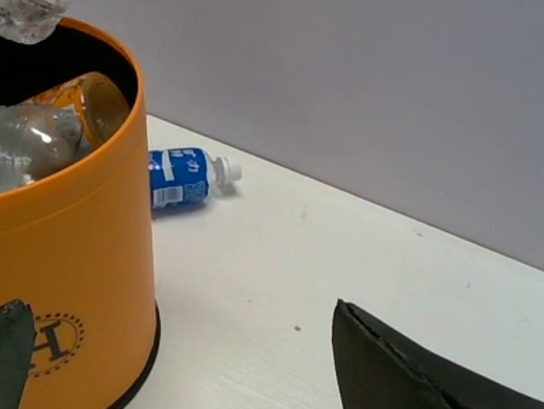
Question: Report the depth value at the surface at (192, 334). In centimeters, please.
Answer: Estimated at 52.2 cm.

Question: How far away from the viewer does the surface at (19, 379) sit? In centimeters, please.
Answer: I'd say 13.0 cm.

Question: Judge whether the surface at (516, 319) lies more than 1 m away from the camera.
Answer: No.

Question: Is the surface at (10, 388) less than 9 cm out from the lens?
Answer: No.

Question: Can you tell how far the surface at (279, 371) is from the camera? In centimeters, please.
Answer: The surface at (279, 371) sits about 50.5 cm away.

